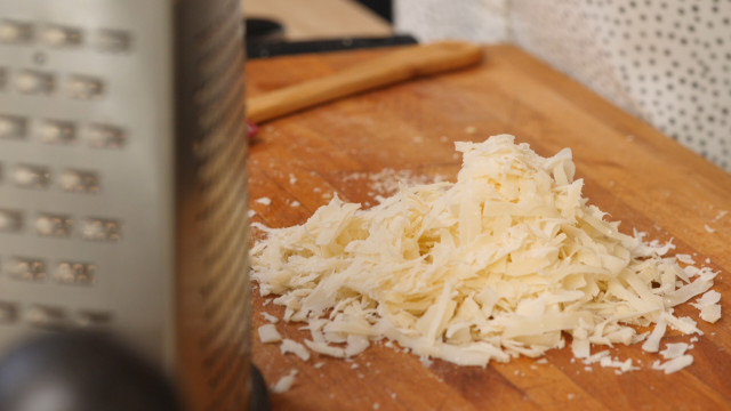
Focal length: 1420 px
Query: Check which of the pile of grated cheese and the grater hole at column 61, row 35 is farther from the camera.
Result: pile of grated cheese
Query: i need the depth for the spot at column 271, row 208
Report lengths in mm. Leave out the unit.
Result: 525
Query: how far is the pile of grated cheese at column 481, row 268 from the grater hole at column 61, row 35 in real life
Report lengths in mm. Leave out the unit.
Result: 167
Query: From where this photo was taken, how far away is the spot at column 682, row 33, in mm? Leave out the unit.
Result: 617
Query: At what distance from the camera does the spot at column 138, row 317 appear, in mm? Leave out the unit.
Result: 366
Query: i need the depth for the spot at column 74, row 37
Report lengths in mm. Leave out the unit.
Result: 350
